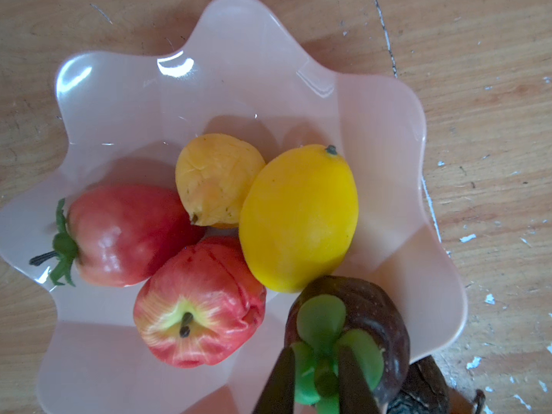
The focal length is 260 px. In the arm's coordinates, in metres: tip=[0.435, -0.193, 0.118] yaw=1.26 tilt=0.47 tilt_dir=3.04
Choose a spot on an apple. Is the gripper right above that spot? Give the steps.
Apple: pixel (198, 307)
Spot straight below the gripper: (312, 360)
Gap right in the image ≈ -0.062 m
Gap up in the image ≈ 0.005 m
Image right, in the arm's axes = (cos(yaw), sin(yaw)) = (cos(1.26), sin(1.26)) = (0.306, 0.952)
Image up, in the arm's axes = (-sin(yaw), cos(yaw)) = (-0.952, 0.306)
Move = gap right × image right + gap up × image up = -0.062 × (0.306, 0.952) + 0.005 × (-0.952, 0.306) = (-0.024, -0.057) m
Target = tip + move = (0.435, -0.193) + (-0.024, -0.057) = (0.411, -0.250) m
Length of the move = √((-0.024)² + (-0.057)²) = 0.062 m
Lined up (within 0.02 m)? 0.062 ≥ 0.02, so no
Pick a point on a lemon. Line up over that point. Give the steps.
Lemon: pixel (298, 218)
Spot straight below the gripper: (312, 360)
Gap right in the image ≈ -0.009 m
Gap up in the image ≈ 0.048 m
Image right, in the arm's axes = (cos(yaw), sin(yaw)) = (cos(1.26), sin(1.26)) = (0.306, 0.952)
Image up, in the arm's axes = (-sin(yaw), cos(yaw)) = (-0.952, 0.306)
Move = gap right × image right + gap up × image up = -0.009 × (0.306, 0.952) + 0.048 × (-0.952, 0.306) = (-0.048, 0.006) m
Target = tip + move = (0.435, -0.193) + (-0.048, 0.006) = (0.387, -0.187) m
Length of the move = √((-0.048)² + 0.006²) = 0.048 m
Lined up before moving (within 0.02 m)? 0.048 ≥ 0.02, so no
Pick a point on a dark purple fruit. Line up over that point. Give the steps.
Dark purple fruit: pixel (386, 331)
Spot straight below the gripper: (312, 360)
Gap right in the image ≈ 0.028 m
Gap up in the image ≈ 0.007 m
Image right, in the arm's axes = (cos(yaw), sin(yaw)) = (cos(1.26), sin(1.26)) = (0.306, 0.952)
Image up, in the arm's axes = (-sin(yaw), cos(yaw)) = (-0.952, 0.306)
Move = gap right × image right + gap up × image up = 0.028 × (0.306, 0.952) + 0.007 × (-0.952, 0.306) = (0.002, 0.029) m
Target = tip + move = (0.435, -0.193) + (0.002, 0.029) = (0.437, -0.164) m
Length of the move = √(0.002² + 0.029²) = 0.029 m
Lined up before moving (within 0.02 m)? 0.029 ≥ 0.02, so no
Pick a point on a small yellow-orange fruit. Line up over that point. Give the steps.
Small yellow-orange fruit: pixel (218, 178)
Spot straight below the gripper: (312, 360)
Gap right in the image ≈ -0.056 m
Gap up in the image ≈ 0.067 m
Image right, in the arm's axes = (cos(yaw), sin(yaw)) = (cos(1.26), sin(1.26)) = (0.306, 0.952)
Image up, in the arm's axes = (-sin(yaw), cos(yaw)) = (-0.952, 0.306)
Move = gap right × image right + gap up × image up = -0.056 × (0.306, 0.952) + 0.067 × (-0.952, 0.306) = (-0.081, -0.033) m
Target = tip + move = (0.435, -0.193) + (-0.081, -0.033) = (0.354, -0.226) m
Length of the move = √((-0.081)² + (-0.033)²) = 0.087 m
Lined up before moving (within 0.02 m)? 0.087 ≥ 0.02, so no
